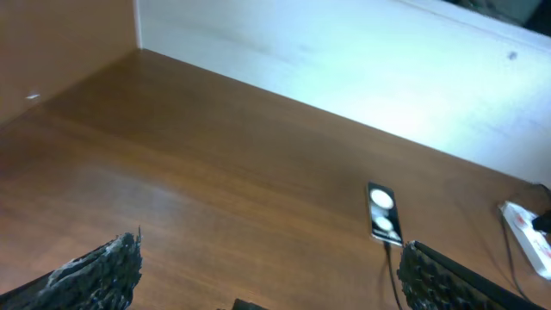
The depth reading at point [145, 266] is 41.8 centimetres.
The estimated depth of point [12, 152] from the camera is 49.8 centimetres.
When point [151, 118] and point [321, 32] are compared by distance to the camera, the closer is point [151, 118].
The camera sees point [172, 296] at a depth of 39.8 centimetres.
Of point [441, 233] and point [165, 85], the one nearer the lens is point [441, 233].
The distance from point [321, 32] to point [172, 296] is 72.5 centimetres.
